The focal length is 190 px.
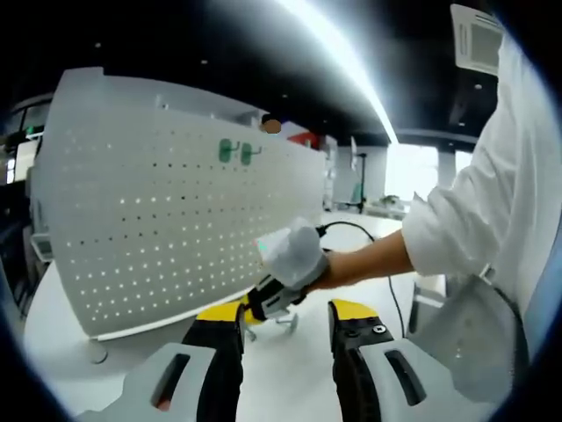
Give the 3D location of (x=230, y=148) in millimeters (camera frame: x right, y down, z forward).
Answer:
(-100, -125, 324)

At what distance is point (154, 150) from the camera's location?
216 millimetres

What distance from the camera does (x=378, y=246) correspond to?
23.0cm

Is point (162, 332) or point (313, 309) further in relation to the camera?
point (313, 309)

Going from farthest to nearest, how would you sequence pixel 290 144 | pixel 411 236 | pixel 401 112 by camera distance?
pixel 401 112 → pixel 290 144 → pixel 411 236

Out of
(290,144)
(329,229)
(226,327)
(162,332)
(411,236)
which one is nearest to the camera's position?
(226,327)

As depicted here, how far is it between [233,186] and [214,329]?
0.989 ft

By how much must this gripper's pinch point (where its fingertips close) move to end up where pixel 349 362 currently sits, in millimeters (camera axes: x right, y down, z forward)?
(28, 7, -71)

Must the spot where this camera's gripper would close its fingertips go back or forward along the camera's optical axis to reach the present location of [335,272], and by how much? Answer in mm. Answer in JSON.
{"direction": "forward", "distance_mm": 111}

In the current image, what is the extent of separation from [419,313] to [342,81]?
3.362 meters

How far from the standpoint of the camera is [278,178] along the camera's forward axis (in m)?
0.445

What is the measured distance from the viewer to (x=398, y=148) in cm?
422.3

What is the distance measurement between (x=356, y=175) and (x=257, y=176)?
15.579 ft

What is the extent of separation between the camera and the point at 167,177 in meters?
0.243

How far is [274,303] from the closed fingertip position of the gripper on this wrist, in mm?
139

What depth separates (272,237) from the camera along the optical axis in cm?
22.7

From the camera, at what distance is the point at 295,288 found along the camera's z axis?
0.220m

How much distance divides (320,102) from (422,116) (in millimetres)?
2376

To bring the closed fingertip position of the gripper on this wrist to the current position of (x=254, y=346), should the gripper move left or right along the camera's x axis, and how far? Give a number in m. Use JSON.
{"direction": "left", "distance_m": 0.047}

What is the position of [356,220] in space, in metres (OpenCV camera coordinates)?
(0.650, 0.045, 1.575)

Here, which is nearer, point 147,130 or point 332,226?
point 147,130

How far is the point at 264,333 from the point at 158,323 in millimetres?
203

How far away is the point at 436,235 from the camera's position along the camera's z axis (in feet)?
0.533

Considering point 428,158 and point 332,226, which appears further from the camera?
point 428,158

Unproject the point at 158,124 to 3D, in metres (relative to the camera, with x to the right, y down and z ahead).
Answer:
(-0.189, -0.136, 0.210)

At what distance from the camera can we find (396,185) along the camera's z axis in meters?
4.353

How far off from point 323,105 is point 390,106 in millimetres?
1452
